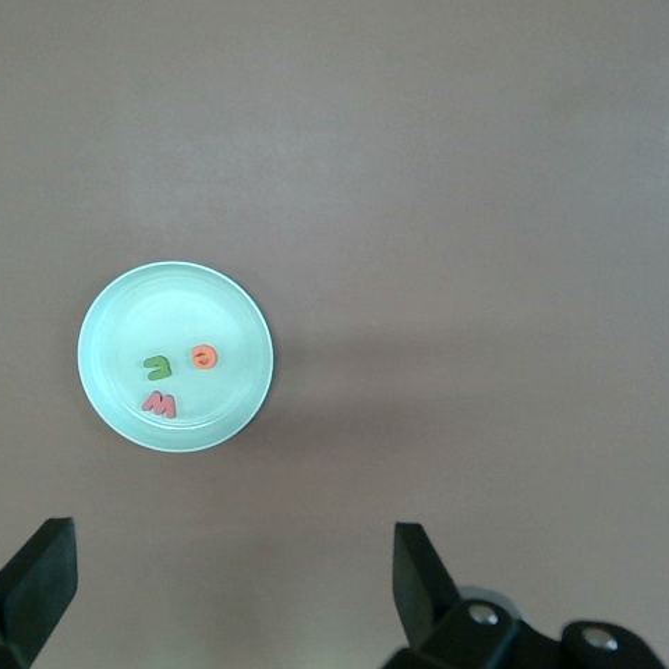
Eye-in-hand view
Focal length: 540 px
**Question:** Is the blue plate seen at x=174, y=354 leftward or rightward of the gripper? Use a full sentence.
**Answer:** In this image, the blue plate sits on the gripper's left.

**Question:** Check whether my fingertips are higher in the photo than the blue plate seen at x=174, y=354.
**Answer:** No.

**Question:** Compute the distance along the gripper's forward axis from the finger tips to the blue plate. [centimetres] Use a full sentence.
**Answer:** The axial distance from the jaws to the blue plate is 40.6 cm.

